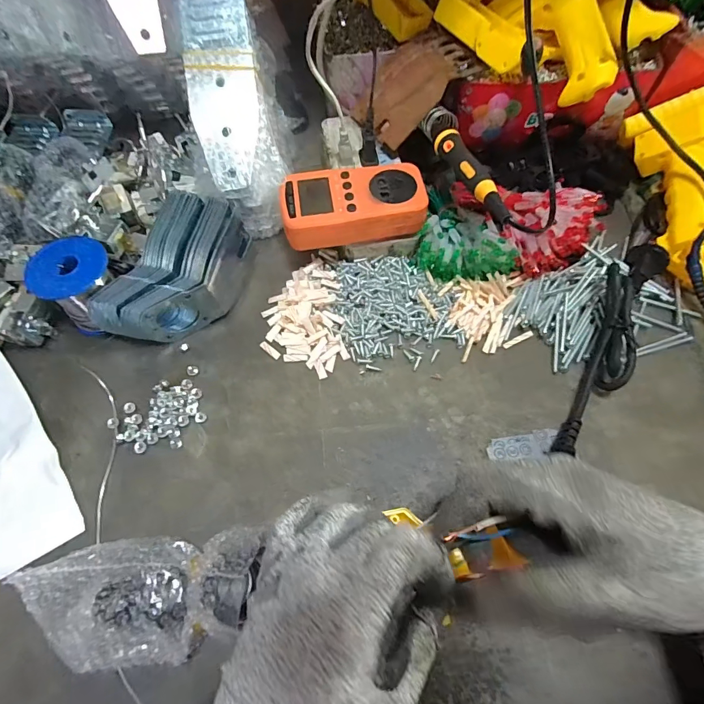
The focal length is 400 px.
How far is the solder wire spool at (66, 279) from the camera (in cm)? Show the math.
Endpoints: (83, 236), (83, 332)
True size ≈ 8.4 cm
Size in pixels = 332 − 236 = 96 px
Distance from the camera = focal length × true size / size in pixels = 400 × 8.4 / 96 = 35.0 cm
